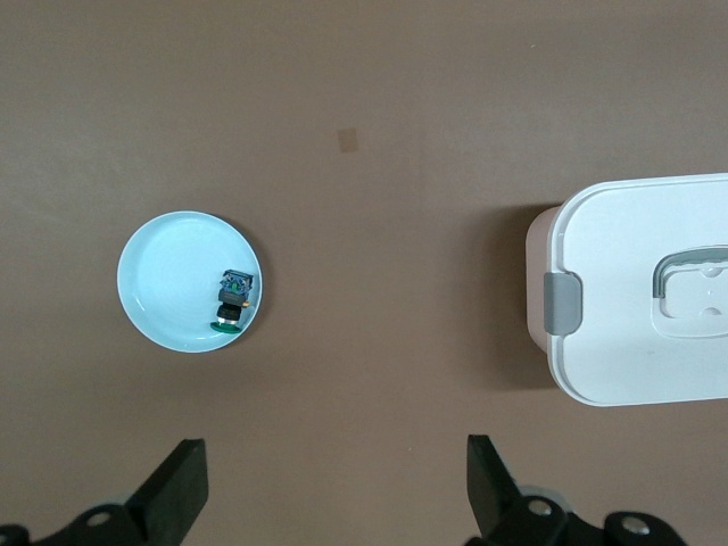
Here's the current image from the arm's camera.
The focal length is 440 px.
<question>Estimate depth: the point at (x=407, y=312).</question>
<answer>60.2 centimetres</answer>
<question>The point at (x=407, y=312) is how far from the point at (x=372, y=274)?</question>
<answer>7.1 centimetres</answer>
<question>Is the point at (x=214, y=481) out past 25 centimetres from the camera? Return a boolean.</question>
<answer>True</answer>
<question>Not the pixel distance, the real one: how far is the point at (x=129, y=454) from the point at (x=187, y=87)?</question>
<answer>50.5 centimetres</answer>
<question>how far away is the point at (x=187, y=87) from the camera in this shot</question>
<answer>55.2 centimetres</answer>
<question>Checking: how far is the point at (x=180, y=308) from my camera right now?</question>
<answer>58.7 centimetres</answer>
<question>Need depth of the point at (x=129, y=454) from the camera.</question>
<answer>61.4 centimetres</answer>
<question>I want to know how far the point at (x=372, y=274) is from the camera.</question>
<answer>59.3 centimetres</answer>
